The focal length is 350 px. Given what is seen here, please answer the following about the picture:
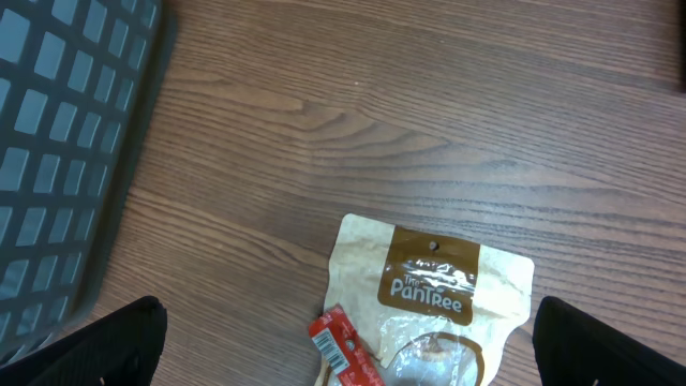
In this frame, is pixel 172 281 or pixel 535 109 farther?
pixel 172 281

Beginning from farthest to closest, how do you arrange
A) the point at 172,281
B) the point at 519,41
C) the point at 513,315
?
1. the point at 172,281
2. the point at 519,41
3. the point at 513,315

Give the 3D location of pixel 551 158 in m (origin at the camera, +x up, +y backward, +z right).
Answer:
(0.029, -0.279, 0.167)

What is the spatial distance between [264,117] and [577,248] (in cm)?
28.3

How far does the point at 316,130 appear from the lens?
31.1cm

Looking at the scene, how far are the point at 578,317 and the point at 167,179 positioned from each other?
335mm

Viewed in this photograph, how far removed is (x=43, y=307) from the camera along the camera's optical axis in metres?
0.258

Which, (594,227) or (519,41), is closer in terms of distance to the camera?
(594,227)

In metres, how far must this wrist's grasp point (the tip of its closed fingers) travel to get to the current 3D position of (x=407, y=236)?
0.199

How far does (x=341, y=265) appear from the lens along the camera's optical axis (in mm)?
291

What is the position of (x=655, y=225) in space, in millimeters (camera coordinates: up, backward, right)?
(-24, -263, 238)

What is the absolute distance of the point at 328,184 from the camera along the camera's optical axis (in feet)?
0.998

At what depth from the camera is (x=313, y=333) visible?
0.276 meters

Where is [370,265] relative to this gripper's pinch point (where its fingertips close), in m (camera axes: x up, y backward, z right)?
(-0.024, -0.189, 0.022)

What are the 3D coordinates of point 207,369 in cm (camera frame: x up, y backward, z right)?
(-15.5, -30.4, -12.1)

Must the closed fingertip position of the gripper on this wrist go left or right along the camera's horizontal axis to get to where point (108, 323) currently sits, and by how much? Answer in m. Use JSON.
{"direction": "left", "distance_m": 0.050}

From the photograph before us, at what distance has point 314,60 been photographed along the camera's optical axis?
0.317 metres

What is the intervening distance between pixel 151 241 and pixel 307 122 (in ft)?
0.599

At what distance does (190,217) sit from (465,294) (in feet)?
0.811

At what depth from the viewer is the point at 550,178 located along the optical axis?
0.912ft

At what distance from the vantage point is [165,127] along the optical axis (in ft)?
1.091

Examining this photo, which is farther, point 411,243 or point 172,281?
point 172,281

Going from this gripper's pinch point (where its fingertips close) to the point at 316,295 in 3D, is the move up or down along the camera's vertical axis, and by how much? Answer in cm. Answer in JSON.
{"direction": "down", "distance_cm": 5.3}

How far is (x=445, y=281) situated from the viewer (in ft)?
0.887

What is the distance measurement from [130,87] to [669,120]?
0.434 metres

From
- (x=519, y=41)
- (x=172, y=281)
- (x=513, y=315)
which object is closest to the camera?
(x=513, y=315)

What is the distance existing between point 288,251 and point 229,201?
0.072m
